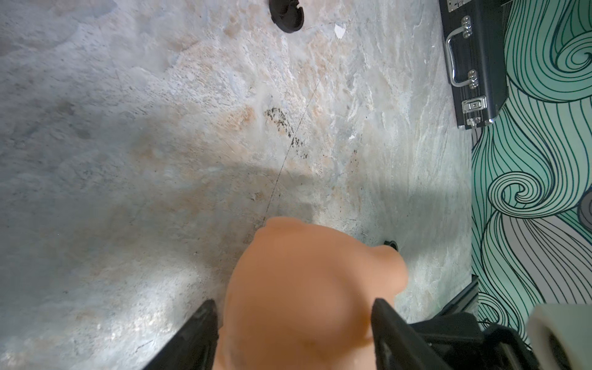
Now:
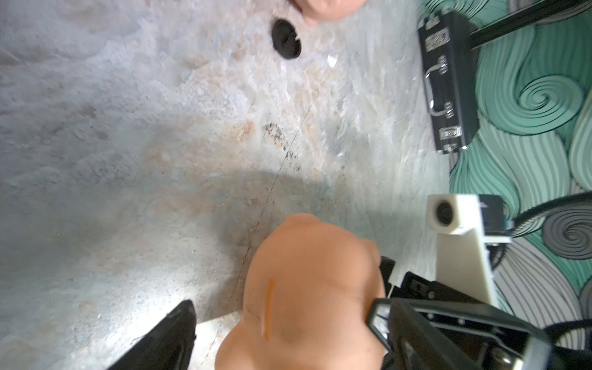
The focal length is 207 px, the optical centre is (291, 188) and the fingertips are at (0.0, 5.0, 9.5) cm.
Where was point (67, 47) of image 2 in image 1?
[32, 34]
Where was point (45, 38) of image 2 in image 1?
[6, 26]
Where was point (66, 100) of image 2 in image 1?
[38, 97]
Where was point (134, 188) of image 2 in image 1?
[125, 190]
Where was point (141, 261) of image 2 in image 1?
[140, 267]
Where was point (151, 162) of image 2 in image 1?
[141, 161]
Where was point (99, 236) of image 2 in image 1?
[91, 244]
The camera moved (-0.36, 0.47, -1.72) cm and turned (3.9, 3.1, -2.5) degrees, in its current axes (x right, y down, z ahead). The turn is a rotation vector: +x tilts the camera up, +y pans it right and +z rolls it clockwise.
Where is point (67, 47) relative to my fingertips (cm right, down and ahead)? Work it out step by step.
Match in image 1: (32, 34)
Lens distortion: small
With the camera's turn undone = (32, 34) rotated by (-3.9, -3.1, 2.5) degrees = (23, 34)
Disparity in x = 23 − 67 = -44 px
Pixels from centre = 23 − 291 = -268 px
Depth = (focal length × move right − pixels from centre × move ahead) / disparity = (207 × (-0.36) − (-268) × (-1.72)) / (-44) = (-74.52 − 460.96) / (-44) = -535.48 / (-44) = 12.2 cm
Right of the camera ≈ -13.2 cm
Down from the camera ≈ -7.8 cm
From the fingertips = (right, down, depth) − fingertips = (-13.2, -7.8, 12.2) − (0.0, 5.0, 9.5) = (-13.2, -12.8, 2.7) cm
Between the fingers? no
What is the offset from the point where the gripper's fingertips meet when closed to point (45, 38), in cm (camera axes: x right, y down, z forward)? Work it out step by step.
Match in image 1: (6, 26)
Lens distortion: small
With the camera's turn undone = (6, 26) rotated by (-3.9, -3.1, 2.5) degrees = (-5, 24)
Disparity in x = -5 − 45 = -50 px
Pixels from centre = -5 − 291 = -296 px
Depth = (focal length × move right − pixels from centre × move ahead) / disparity = (207 × (-0.36) − (-296) × (-1.72)) / (-50) = (-74.52 − 509.12) / (-50) = -583.64 / (-50) = 11.7 cm
Right of the camera ≈ -13.9 cm
Down from the camera ≈ -8.0 cm
From the fingertips = (right, down, depth) − fingertips = (-13.9, -8.0, 11.7) − (0.0, 5.0, 9.5) = (-13.9, -13.0, 2.2) cm
Between the fingers? no
